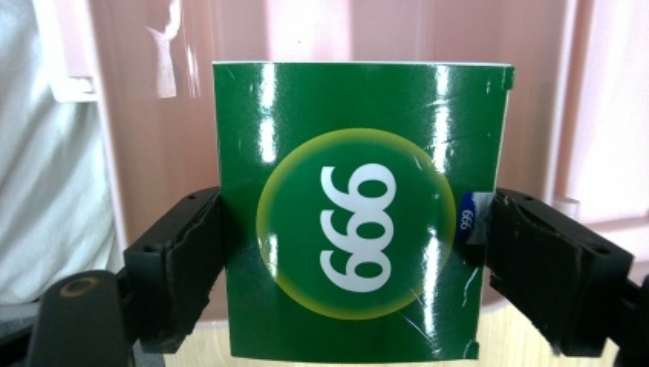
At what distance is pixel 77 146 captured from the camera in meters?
0.257

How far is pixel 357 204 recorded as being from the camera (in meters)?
0.083

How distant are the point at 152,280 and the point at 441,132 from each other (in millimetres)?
70

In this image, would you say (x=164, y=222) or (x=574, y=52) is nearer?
(x=164, y=222)

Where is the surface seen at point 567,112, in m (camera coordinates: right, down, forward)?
(0.094, -0.028, 0.128)

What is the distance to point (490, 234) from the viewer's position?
8.6 cm

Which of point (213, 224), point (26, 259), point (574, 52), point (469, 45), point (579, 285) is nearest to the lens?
point (579, 285)

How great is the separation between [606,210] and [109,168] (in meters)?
0.215

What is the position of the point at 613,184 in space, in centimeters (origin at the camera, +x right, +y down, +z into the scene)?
(13.8, 0.1, 15.8)

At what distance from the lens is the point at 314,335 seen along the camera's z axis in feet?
0.299

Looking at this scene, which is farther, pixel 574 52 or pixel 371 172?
pixel 574 52

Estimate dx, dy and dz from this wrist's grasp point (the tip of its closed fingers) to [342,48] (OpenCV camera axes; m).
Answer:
(0.003, -0.098, 0.112)

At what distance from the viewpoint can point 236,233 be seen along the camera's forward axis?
87mm

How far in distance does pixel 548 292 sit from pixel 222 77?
8.5cm

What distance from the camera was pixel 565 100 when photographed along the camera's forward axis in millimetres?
127

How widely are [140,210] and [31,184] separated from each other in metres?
0.186

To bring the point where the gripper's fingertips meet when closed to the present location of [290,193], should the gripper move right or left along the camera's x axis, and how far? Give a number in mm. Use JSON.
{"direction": "left", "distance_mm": 17}

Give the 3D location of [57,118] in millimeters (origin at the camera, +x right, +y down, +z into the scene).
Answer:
(-192, -47, 238)

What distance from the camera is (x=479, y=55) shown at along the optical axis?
227 millimetres

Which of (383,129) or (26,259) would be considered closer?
(383,129)

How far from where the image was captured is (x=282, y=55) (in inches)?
8.83

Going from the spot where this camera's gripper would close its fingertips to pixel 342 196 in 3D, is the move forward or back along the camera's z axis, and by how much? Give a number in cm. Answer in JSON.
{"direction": "back", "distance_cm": 2.9}

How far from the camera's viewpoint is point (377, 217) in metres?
0.084

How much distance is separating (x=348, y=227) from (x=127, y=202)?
0.086 m

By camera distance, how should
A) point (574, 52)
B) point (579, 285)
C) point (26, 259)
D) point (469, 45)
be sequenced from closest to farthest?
point (579, 285), point (574, 52), point (469, 45), point (26, 259)

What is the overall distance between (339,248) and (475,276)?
3.7cm

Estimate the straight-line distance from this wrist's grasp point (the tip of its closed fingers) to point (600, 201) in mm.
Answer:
131
